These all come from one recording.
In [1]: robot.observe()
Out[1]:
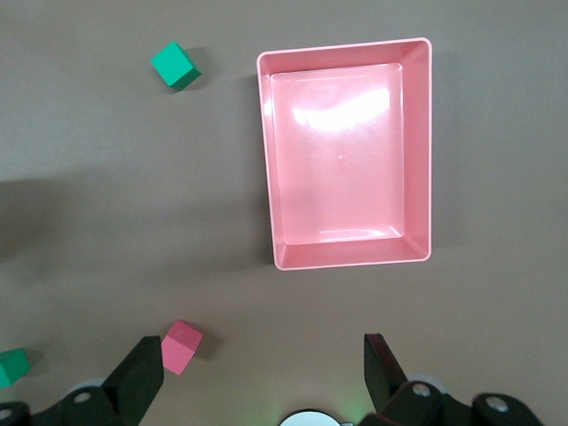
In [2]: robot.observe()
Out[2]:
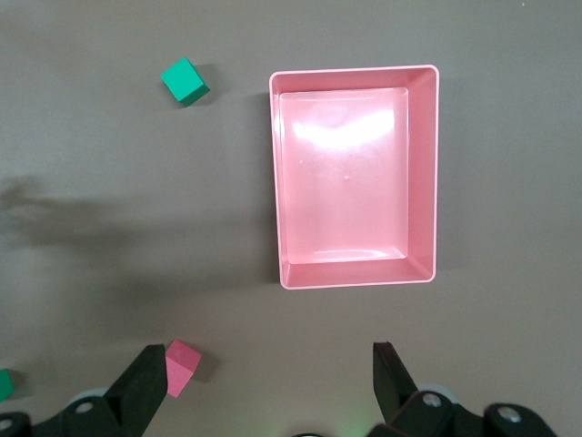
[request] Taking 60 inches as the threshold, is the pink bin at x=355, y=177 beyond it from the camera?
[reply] No
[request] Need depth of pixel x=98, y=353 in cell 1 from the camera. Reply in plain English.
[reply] From the lens, pixel x=98, y=353 in cell 1 is about 28.1 inches away.
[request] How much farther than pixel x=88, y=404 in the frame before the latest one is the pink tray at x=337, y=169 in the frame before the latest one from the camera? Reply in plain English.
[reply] The offset in depth of the pink tray at x=337, y=169 in the frame before the latest one relative to pixel x=88, y=404 in the frame before the latest one is 19.9 inches.
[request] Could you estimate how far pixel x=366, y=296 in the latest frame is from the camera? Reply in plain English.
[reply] The camera is separated from pixel x=366, y=296 in the latest frame by 26.1 inches.
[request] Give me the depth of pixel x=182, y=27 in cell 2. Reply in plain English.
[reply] Relative to the camera, pixel x=182, y=27 in cell 2 sits at a depth of 22.4 inches.
